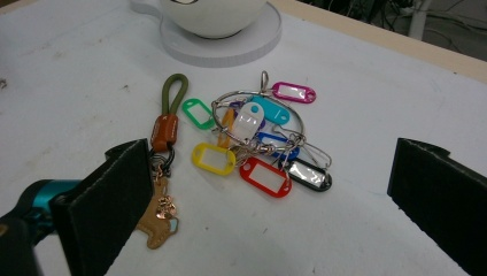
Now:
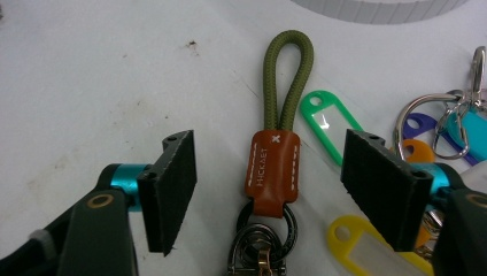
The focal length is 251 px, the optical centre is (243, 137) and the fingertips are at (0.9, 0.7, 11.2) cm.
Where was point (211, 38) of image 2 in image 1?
[137, 82]
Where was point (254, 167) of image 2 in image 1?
[155, 132]
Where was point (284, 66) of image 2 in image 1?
[173, 90]
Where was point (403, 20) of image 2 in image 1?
[235, 64]
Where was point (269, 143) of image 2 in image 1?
[161, 120]
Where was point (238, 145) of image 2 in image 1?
[149, 127]
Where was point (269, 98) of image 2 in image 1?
[164, 104]
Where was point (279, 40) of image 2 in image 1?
[170, 79]
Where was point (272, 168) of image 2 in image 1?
[163, 130]
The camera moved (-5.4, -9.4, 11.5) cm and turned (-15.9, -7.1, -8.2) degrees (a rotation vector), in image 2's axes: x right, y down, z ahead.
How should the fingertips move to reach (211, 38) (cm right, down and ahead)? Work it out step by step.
In image 1: (137, 82)
Lens distortion: small
Without the rotation = (137, 82) rotated by (15.9, 7.1, 8.2) degrees = (177, -7)
Parallax in y = -7 − 38 = -45 px
Pixels from centre = -7 − 137 = -144 px
Depth = (focal length × move down − pixels from centre × move ahead) ÷ parallax = (251 × (-9.4) − (-144) × 11.5) ÷ (-45) = (-2359.4 − (-1656)) ÷ (-45) = -703.4 ÷ (-45) = 15.6 cm
Right of the camera = (x − centre x) × depth ÷ focal length = (211 − 243) × 15.6 ÷ 251 = -2.0 cm
Down from the camera = (y − centre y) × depth ÷ focal length = (38 − 137) × 15.6 ÷ 251 = -6.2 cm
Offset = (right, down, depth) − fingertips = (-2.0, -6.2, 15.6) − (0.9, 0.7, 11.2) = (-2.9, -6.9, 4.4) cm
Between the fingers? no
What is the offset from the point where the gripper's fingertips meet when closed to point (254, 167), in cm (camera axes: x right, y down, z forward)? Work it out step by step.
In image 1: (155, 132)
Lens distortion: small
Without the rotation = (155, 132) rotated by (15.9, 7.1, 8.2) degrees = (192, 51)
Parallax in y = 51 − 167 = -116 px
Pixels from centre = 51 − 137 = -86 px
Depth = (focal length × move down − pixels from centre × move ahead) ÷ parallax = (251 × (-9.4) − (-86) × 11.5) ÷ (-116) = (-2359.4 − (-989)) ÷ (-116) = -1370.4 ÷ (-116) = 11.8 cm
Right of the camera = (x − centre x) × depth ÷ focal length = (254 − 243) × 11.8 ÷ 251 = 0.5 cm
Down from the camera = (y − centre y) × depth ÷ focal length = (167 − 137) × 11.8 ÷ 251 = 1.4 cm
Offset = (right, down, depth) − fingertips = (0.5, 1.4, 11.8) − (0.9, 0.7, 11.2) = (-0.4, 0.7, 0.6) cm
Between the fingers? yes
